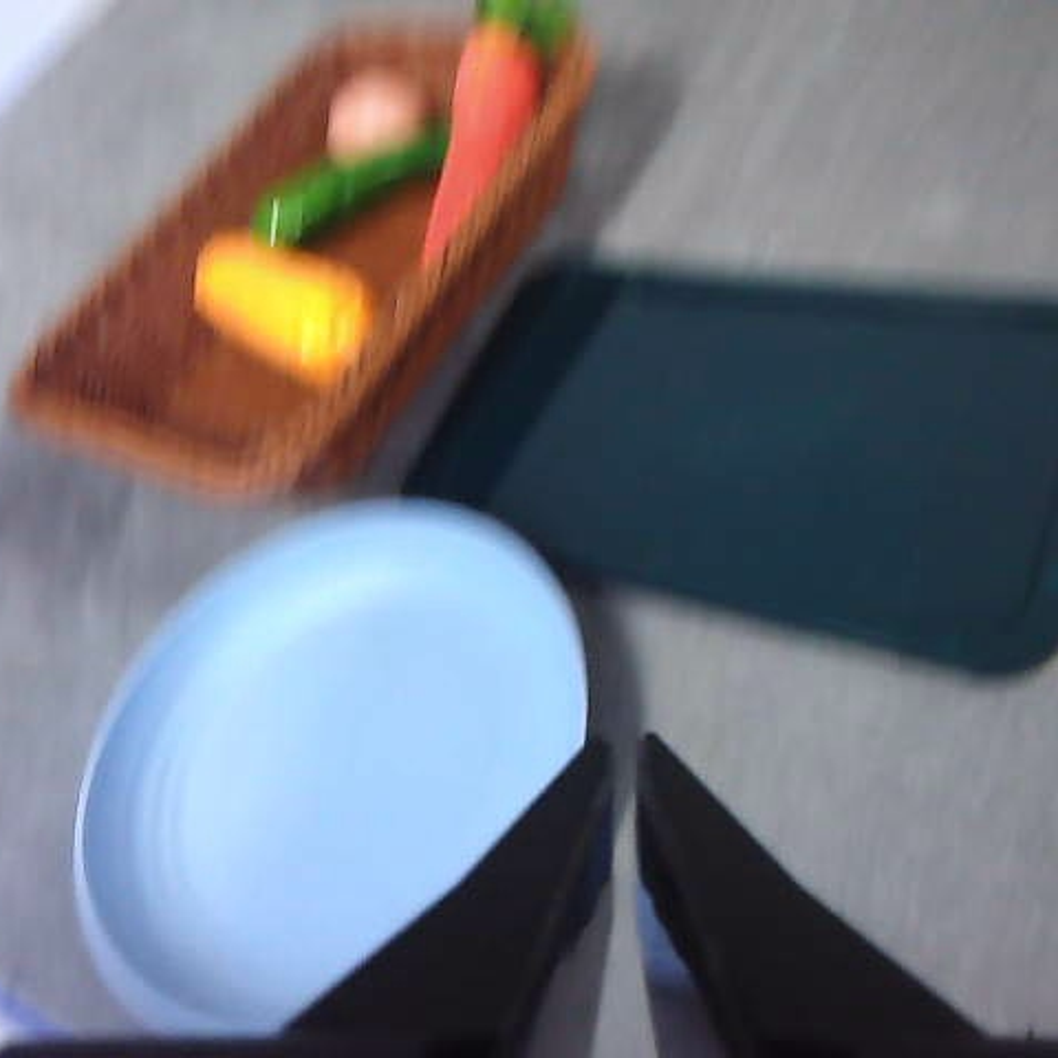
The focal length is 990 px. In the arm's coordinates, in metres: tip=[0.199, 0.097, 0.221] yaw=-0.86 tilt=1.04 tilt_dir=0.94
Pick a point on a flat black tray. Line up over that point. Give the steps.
Flat black tray: pixel (799, 452)
Where the gripper would land: (864, 1036)
Error right in the picture ≈ 0.004 m
Error up in the picture ≈ 0.197 m
Picture right, in the arm's axes = (cos(yaw), sin(yaw)) = (cos(-0.86), sin(-0.86)) = (0.652, -0.758)
Picture up, in the arm's axes = (-sin(yaw), cos(yaw)) = (0.758, 0.652)
Move = error right × picture right + error up × picture up = 0.004 × (0.652, -0.758) + 0.197 × (0.758, 0.652) = (0.152, 0.125) m
Target = tip + move = (0.199, 0.097) + (0.152, 0.125) = (0.351, 0.222) m
Length of the move = √(0.152² + 0.125²) = 0.197 m
Lined up before moving (within 0.02 m)? 0.197 ≥ 0.02, so no
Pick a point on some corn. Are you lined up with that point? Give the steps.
Corn: pixel (283, 305)
Where the gripper would land: (864, 1036)
Error right in the picture ≈ -0.215 m
Error up in the picture ≈ 0.302 m
Picture right, in the arm's axes = (cos(yaw), sin(yaw)) = (cos(-0.86), sin(-0.86)) = (0.652, -0.758)
Picture up, in the arm's axes = (-sin(yaw), cos(yaw)) = (0.758, 0.652)
Move = error right × picture right + error up × picture up = -0.215 × (0.652, -0.758) + 0.302 × (0.758, 0.652) = (0.089, 0.360) m
Target = tip + move = (0.199, 0.097) + (0.089, 0.360) = (0.288, 0.457) m
Length of the move = √(0.089² + 0.360²) = 0.371 m
Lined up (within 0.02 m)? 0.371 ≥ 0.02, so no
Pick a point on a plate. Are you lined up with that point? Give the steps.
Plate: pixel (338, 728)
Where the gripper would land: (864, 1036)
Error right in the picture ≈ -0.185 m
Error up in the picture ≈ 0.113 m
Picture right, in the arm's axes = (cos(yaw), sin(yaw)) = (cos(-0.86), sin(-0.86)) = (0.652, -0.758)
Picture up, in the arm's axes = (-sin(yaw), cos(yaw)) = (0.758, 0.652)
Move = error right × picture right + error up × picture up = -0.185 × (0.652, -0.758) + 0.113 × (0.758, 0.652) = (-0.035, 0.214) m
Target = tip + move = (0.199, 0.097) + (-0.035, 0.214) = (0.164, 0.311) m
Length of the move = √((-0.035)² + 0.214²) = 0.217 m
Lined up (within 0.02 m)? 0.217 ≥ 0.02, so no
